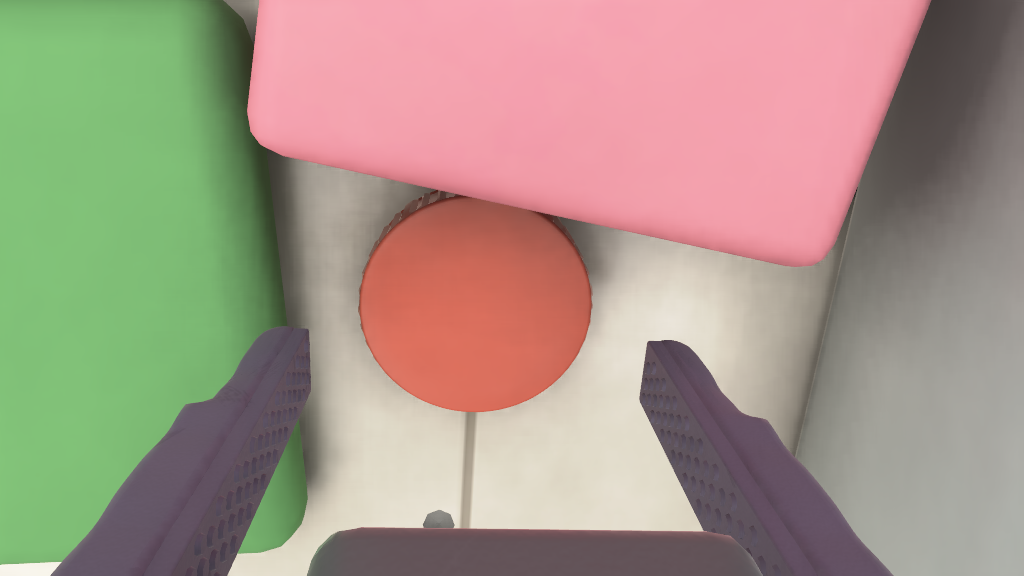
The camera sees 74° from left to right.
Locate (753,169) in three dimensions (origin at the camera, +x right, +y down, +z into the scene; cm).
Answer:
(5.0, -2.5, 14.1)

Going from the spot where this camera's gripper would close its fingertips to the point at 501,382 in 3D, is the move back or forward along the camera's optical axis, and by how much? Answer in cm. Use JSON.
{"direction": "forward", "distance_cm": 3.3}

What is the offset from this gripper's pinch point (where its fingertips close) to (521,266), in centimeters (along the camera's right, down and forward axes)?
(1.1, -2.5, 2.2)

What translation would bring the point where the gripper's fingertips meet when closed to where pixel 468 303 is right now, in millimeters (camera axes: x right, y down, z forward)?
(-4, -15, 24)

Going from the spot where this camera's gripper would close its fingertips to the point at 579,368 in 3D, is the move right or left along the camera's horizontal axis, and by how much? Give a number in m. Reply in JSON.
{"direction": "right", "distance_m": 0.030}

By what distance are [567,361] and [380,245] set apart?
0.207 feet

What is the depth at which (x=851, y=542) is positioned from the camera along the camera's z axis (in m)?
0.10

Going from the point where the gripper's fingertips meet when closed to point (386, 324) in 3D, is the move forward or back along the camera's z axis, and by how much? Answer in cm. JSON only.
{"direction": "forward", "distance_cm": 2.5}

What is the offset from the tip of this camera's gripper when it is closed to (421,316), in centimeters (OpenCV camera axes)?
(-1.8, -1.1, 2.4)

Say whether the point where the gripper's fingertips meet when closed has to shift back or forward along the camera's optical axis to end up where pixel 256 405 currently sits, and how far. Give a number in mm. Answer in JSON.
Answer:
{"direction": "back", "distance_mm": 42}

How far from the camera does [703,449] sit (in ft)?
0.42

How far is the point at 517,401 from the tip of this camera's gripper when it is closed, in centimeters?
3.9

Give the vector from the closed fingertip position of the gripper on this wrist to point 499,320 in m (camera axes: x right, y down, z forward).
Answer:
(0.004, -0.010, 0.026)

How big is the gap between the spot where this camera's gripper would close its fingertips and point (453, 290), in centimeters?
3.0

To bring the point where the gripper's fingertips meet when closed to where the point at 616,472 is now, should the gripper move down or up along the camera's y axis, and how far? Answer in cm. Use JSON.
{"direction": "down", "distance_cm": 4.4}

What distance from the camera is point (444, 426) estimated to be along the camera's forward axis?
224 millimetres

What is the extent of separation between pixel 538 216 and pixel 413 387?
6.2 cm

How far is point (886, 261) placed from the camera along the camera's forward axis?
187 mm

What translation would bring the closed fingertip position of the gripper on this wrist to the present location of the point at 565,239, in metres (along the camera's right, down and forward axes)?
(0.023, -0.032, 0.020)

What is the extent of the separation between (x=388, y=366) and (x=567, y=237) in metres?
0.06
